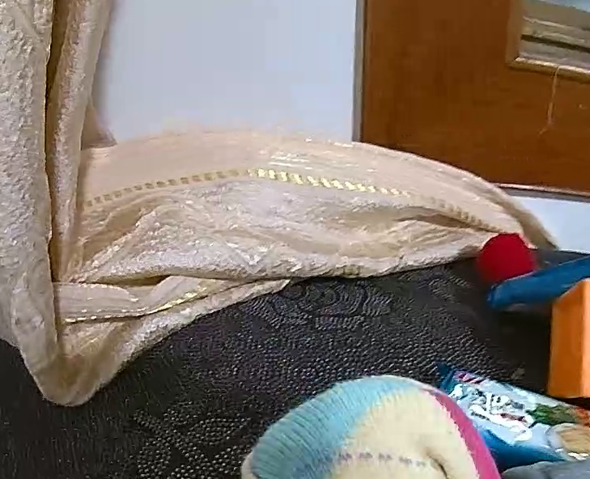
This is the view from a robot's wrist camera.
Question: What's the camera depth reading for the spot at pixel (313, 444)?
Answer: Roughly 8.7 centimetres.

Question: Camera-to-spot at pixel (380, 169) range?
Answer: Roughly 35.4 centimetres.

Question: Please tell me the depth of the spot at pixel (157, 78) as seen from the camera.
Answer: Roughly 38.3 centimetres.

